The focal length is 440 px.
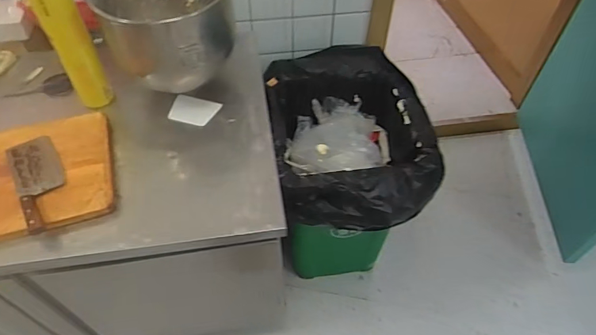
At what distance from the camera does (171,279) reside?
61.09 inches

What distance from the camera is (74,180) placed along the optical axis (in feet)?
3.376

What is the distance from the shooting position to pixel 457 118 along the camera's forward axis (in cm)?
218.3

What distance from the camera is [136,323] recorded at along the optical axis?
4.988 ft

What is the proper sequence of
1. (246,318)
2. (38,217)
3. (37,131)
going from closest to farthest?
(38,217) → (37,131) → (246,318)

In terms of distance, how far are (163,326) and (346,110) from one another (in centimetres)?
98.4

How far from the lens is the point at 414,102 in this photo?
1.300 metres

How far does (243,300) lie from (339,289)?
399mm

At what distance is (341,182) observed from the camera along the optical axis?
1166 millimetres

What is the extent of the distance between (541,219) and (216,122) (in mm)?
1379

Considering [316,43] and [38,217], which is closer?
[38,217]

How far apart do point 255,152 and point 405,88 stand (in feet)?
1.755

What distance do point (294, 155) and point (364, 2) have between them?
69.4 centimetres

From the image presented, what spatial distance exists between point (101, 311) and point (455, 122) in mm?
1757

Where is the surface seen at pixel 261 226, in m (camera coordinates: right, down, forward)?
(-0.080, 0.129, 0.956)

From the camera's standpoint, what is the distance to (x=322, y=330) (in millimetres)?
1571

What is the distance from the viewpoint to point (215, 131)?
3.779ft

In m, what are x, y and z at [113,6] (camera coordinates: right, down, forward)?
(-0.479, -0.416, 1.130)

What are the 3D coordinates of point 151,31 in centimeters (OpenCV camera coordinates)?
(-34.4, -31.9, 102.4)

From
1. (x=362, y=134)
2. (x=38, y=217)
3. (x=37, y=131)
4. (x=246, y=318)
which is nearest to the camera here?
(x=38, y=217)

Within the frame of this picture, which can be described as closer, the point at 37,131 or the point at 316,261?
the point at 37,131

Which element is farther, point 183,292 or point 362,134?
point 183,292

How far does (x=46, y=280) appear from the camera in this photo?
1.445 m
